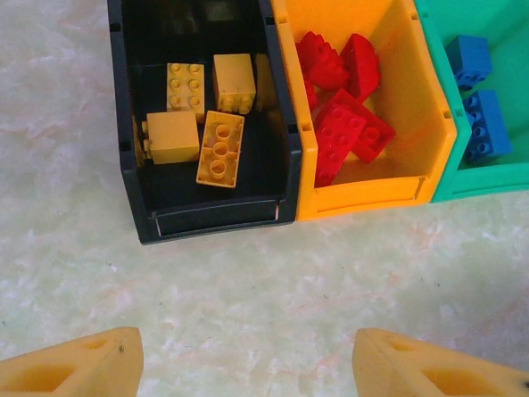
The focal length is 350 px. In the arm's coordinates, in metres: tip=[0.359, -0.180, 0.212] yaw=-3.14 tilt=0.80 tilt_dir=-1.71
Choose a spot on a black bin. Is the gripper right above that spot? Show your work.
Black bin: pixel (208, 222)
Where the gripper would land: (211, 316)
Error right in the image ≈ -0.007 m
Error up in the image ≈ 0.068 m
Image right, in the arm's axes = (cos(yaw), sin(yaw)) = (cos(-3.14), sin(-3.14)) = (-1.000, -0.002)
Image up, in the arm's axes = (-sin(yaw), cos(yaw)) = (0.002, -1.000)
Move = error right · image right + error up · image up = -0.007 · (-1.000, -0.002) + 0.068 · (0.002, -1.000) = (0.007, -0.068) m
Goal = tip + move = (0.359, -0.180) + (0.007, -0.068) = (0.366, -0.248) m
Distance to move = √(0.007² + (-0.068)²) = 0.068 m
Lined up (within 0.02 m)? 0.068 ≥ 0.02, so no
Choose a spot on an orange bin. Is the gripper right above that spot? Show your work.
Orange bin: pixel (365, 196)
Where the gripper would land: (211, 316)
Error right in the image ≈ 0.118 m
Error up in the image ≈ 0.095 m
Image right, in the arm's axes = (cos(yaw), sin(yaw)) = (cos(-3.14), sin(-3.14)) = (-1.000, -0.002)
Image up, in the arm's axes = (-sin(yaw), cos(yaw)) = (0.002, -1.000)
Move = error right · image right + error up · image up = 0.118 · (-1.000, -0.002) + 0.095 · (0.002, -1.000) = (-0.118, -0.095) m
Goal = tip + move = (0.359, -0.180) + (-0.118, -0.095) = (0.241, -0.275) m
Distance to move = √((-0.118)² + (-0.095)²) = 0.151 m
Lined up (within 0.02 m)? 0.151 ≥ 0.02, so no
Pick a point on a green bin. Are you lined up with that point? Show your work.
Green bin: pixel (484, 183)
Where the gripper would land: (211, 316)
Error right in the image ≈ 0.231 m
Error up in the image ≈ 0.115 m
Image right, in the arm's axes = (cos(yaw), sin(yaw)) = (cos(-3.14), sin(-3.14)) = (-1.000, -0.002)
Image up, in the arm's axes = (-sin(yaw), cos(yaw)) = (0.002, -1.000)
Move = error right · image right + error up · image up = 0.231 · (-1.000, -0.002) + 0.115 · (0.002, -1.000) = (-0.231, -0.115) m
Goal = tip + move = (0.359, -0.180) + (-0.231, -0.115) = (0.128, -0.295) m
Distance to move = √((-0.231)² + (-0.115)²) = 0.258 m
Lined up (within 0.02 m)? 0.258 ≥ 0.02, so no
